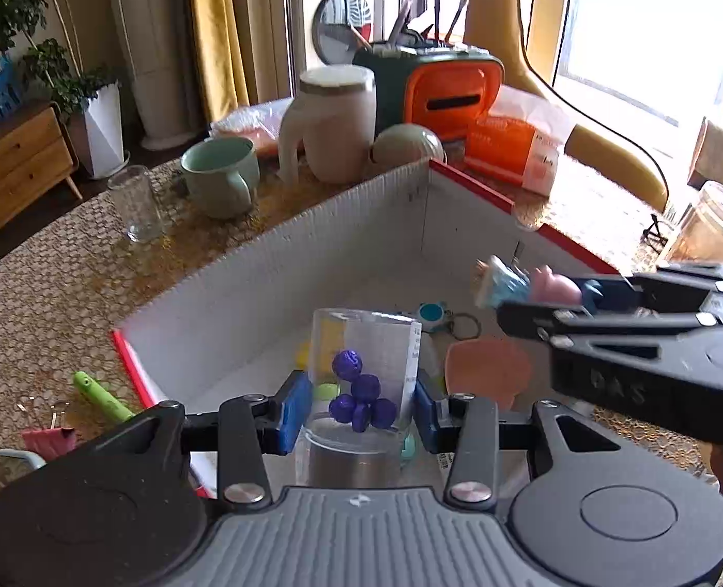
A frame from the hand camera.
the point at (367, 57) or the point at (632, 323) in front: the point at (632, 323)
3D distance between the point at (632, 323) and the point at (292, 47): 173.6cm
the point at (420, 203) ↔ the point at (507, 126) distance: 21.3cm
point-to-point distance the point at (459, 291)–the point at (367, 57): 33.6cm
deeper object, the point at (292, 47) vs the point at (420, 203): the point at (292, 47)
